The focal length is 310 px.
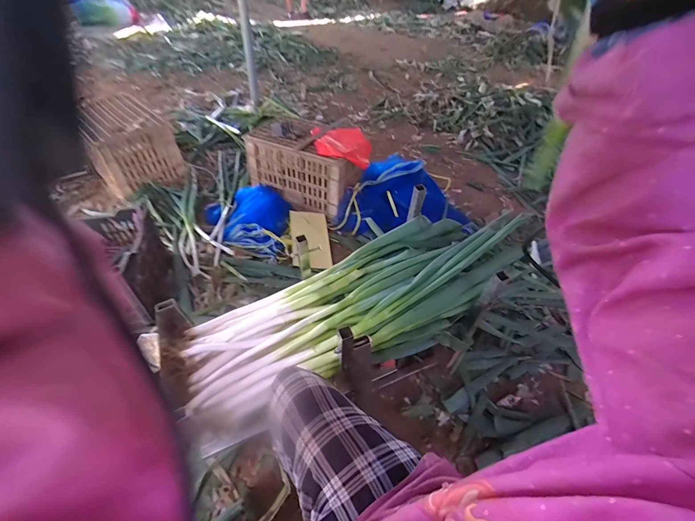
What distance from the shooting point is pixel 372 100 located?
2.602m

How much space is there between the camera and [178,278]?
3.695ft

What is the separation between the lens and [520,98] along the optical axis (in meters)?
2.321

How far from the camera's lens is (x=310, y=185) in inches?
53.51

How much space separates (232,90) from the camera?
2490 millimetres

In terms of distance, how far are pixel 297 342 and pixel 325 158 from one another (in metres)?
0.808

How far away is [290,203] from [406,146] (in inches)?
41.65

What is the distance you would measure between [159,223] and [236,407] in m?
0.999

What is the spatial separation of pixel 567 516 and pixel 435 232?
75.7cm

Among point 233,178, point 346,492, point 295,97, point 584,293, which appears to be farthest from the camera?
point 295,97

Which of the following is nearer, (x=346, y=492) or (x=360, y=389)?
(x=346, y=492)

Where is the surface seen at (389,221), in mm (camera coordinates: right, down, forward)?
(190, -178, 1395)

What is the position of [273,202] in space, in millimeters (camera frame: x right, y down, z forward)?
(-335, -265, 1393)

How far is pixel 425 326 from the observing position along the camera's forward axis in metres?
0.725

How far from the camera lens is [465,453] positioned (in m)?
0.833

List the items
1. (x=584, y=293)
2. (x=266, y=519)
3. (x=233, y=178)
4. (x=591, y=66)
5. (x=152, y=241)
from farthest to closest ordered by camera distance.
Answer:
1. (x=233, y=178)
2. (x=152, y=241)
3. (x=266, y=519)
4. (x=584, y=293)
5. (x=591, y=66)

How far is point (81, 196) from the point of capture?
1402mm

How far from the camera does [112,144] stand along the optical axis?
1.288 m

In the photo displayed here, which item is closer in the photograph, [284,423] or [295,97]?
[284,423]

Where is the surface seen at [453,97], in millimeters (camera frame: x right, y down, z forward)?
(826, -1272, 2400)

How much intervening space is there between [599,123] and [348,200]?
1.198 meters

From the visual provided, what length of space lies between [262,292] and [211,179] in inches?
31.38

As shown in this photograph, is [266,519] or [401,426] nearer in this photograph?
[266,519]
